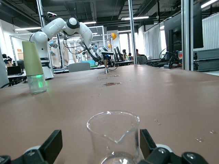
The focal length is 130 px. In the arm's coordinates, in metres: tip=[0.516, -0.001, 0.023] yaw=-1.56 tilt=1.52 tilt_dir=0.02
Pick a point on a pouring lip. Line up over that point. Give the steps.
Pouring lip: pixel (113, 134)
Spot straight below the gripper: (104, 153)
Gap right in the image: about 0.013 m
Gap up in the image: about 0.043 m
Image right, in the arm's axes = (cos(yaw), sin(yaw)) = (cos(-1.56), sin(-1.56)) = (0.011, -1.000)
Image up, in the arm's axes = (-sin(yaw), cos(yaw)) = (1.000, 0.011)
Move = gap right * image right + gap up * image up = 0.013 * (0.011, -1.000) + 0.043 * (1.000, 0.011) = (0.043, -0.013) m
New position = tip + move = (0.516, -0.001) + (0.043, -0.013) = (0.559, -0.014) m
Distance to move = sqrt(0.043^2 + (-0.013)^2) = 0.045 m
Lined up to begin with (within 0.02 m)? 0.045 >= 0.02, so no
